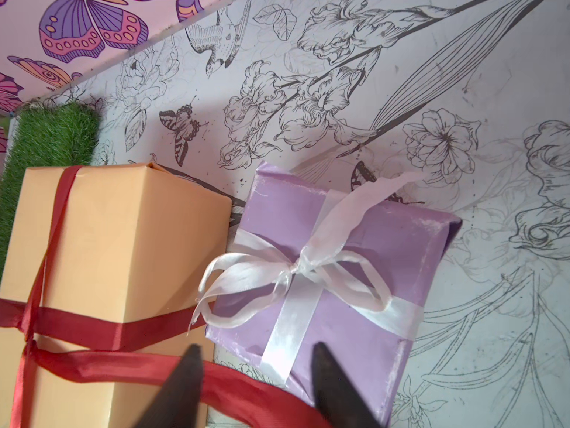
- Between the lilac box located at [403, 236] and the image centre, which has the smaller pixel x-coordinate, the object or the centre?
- The centre.
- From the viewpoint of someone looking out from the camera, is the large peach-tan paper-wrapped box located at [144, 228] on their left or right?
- Left.
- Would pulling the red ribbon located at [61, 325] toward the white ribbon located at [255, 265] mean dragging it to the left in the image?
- No.
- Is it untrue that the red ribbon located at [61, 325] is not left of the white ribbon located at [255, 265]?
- Yes.
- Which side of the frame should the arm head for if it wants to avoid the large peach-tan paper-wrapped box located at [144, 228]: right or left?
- Right.
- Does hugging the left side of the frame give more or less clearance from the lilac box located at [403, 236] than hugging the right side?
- More.
